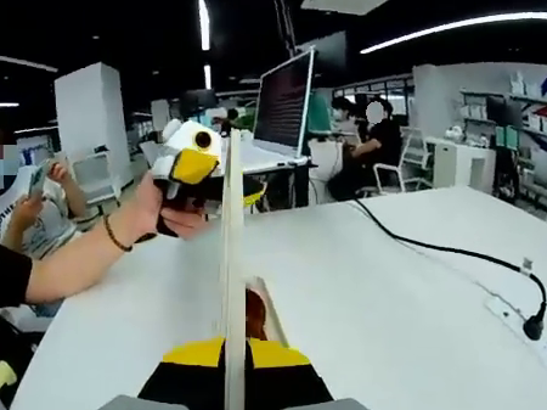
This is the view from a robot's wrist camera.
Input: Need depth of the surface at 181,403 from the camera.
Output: 5.4cm.
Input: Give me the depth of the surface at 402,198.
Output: 65.8cm.
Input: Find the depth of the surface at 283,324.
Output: 25.9cm.
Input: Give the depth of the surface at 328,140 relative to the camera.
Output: 200.4cm.
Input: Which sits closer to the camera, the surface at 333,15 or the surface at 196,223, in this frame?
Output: The surface at 196,223.
